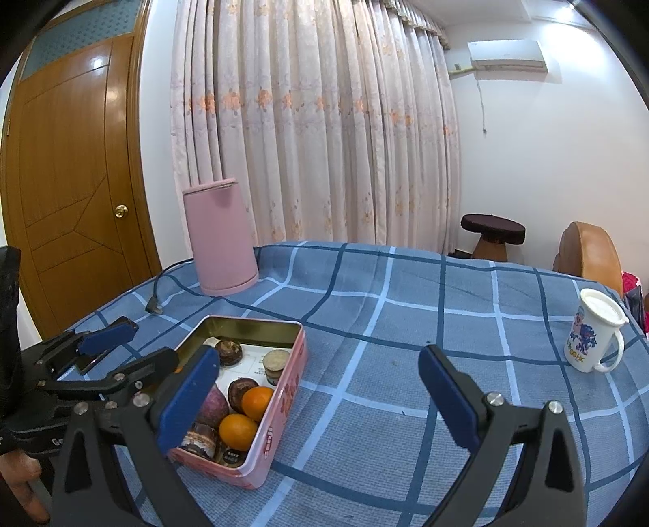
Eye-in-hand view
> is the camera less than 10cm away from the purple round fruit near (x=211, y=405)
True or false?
False
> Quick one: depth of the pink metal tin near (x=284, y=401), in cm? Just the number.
22.1
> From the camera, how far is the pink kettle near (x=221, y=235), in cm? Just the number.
44.8
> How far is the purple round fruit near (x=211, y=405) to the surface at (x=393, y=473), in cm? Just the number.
17.7
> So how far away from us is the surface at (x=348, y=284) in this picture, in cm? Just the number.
46.2
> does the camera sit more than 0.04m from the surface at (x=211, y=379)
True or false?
True
